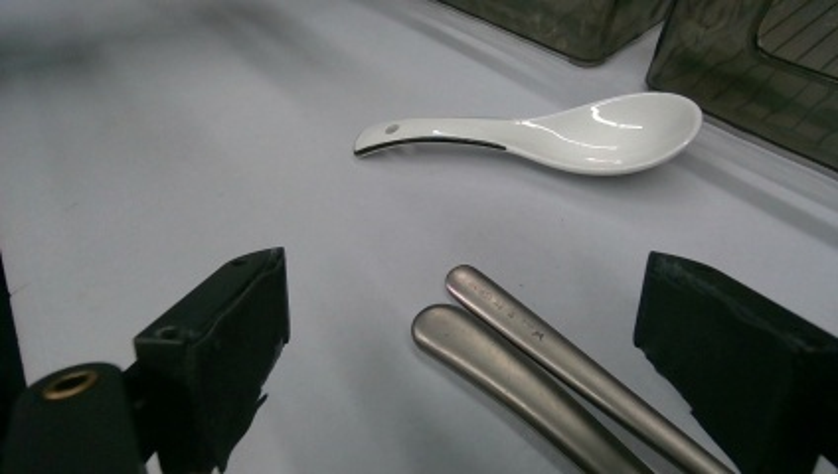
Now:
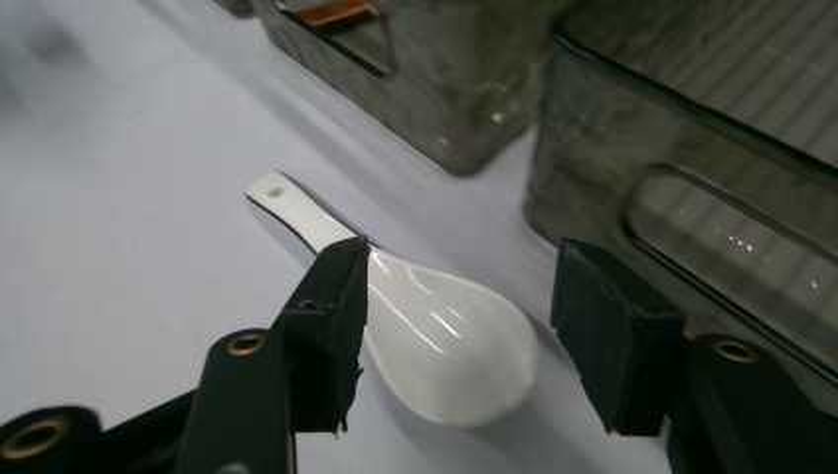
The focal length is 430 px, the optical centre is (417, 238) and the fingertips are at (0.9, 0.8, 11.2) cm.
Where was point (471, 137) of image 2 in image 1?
[606, 24]
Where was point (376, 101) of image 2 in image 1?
[516, 12]
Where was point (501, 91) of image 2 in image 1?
out of view
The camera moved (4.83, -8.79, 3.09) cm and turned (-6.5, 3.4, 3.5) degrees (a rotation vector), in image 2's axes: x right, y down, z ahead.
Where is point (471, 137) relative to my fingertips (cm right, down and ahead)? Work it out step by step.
Match in image 1: (606, 24)
Lens distortion: small
With the camera's turn undone = (606, 24) rotated by (6.5, -3.4, -3.5) degrees = (572, -46)
Disparity in y = -46 − 137 = -183 px
Pixels from centre = -46 − 238 = -284 px
Depth = (focal length × move down − pixels from centre × move ahead) / disparity = (430 × (-8.79) − (-284) × 3.09) / (-183) = (-3779.7 − (-877.56)) / (-183) = -2902.14 / (-183) = 15.9 cm
Right of the camera = (x − centre x) × depth / focal length = (471 − 417) × 15.9 / 430 = 2.0 cm
Down from the camera = (y − centre y) × depth / focal length = (137 − 238) × 15.9 / 430 = -3.7 cm
Offset = (right, down, depth) − fingertips = (2.0, -3.7, 15.9) − (0.9, 0.8, 11.2) = (1.1, -4.5, 4.7) cm
Between the fingers? no
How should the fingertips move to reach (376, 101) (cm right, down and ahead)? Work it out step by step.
Match in image 1: (516, 12)
Lens distortion: small
With the camera's turn undone = (516, 12) rotated by (6.5, -3.4, -3.5) degrees = (479, -57)
Disparity in y = -57 − 101 = -158 px
Pixels from centre = -57 − 238 = -295 px
Depth = (focal length × move down − pixels from centre × move ahead) / disparity = (430 × (-8.79) − (-295) × 3.09) / (-158) = (-3779.7 − (-911.55)) / (-158) = -2868.15 / (-158) = 18.2 cm
Right of the camera = (x − centre x) × depth / focal length = (376 − 417) × 18.2 / 430 = -1.7 cm
Down from the camera = (y − centre y) × depth / focal length = (101 − 238) × 18.2 / 430 = -5.8 cm
Offset = (right, down, depth) − fingertips = (-1.7, -5.8, 18.2) − (0.9, 0.8, 11.2) = (-2.6, -6.6, 7.0) cm
Between the fingers? no
